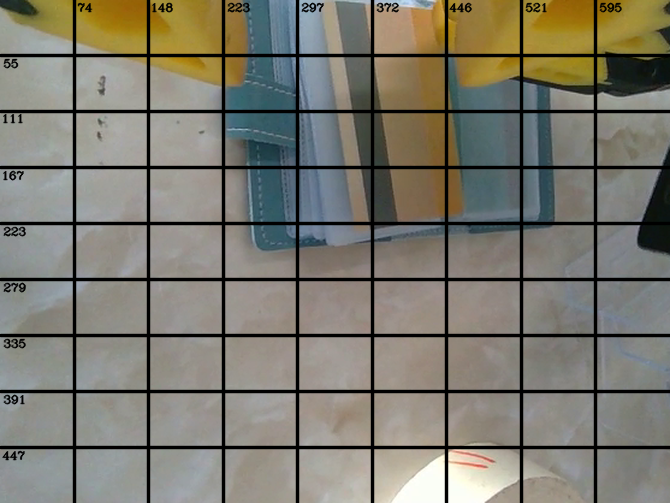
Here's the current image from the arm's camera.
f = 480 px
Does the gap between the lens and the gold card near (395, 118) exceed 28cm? nope
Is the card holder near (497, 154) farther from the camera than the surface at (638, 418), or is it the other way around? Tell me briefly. The surface at (638, 418) sits farther back.
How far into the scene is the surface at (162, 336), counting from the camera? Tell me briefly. Estimated at 16.6cm.
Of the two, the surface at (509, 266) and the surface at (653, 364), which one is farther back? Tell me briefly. the surface at (653, 364)
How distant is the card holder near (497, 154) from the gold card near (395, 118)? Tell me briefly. Close to 6.2cm.
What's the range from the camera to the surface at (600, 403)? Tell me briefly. Its depth is about 27.6cm.
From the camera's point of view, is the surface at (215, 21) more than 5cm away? yep
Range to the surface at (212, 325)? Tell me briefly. Depth: 17.3cm.
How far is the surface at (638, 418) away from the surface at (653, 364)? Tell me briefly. That's roughly 3.6cm.
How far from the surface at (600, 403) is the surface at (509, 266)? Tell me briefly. It comes to 11.6cm.
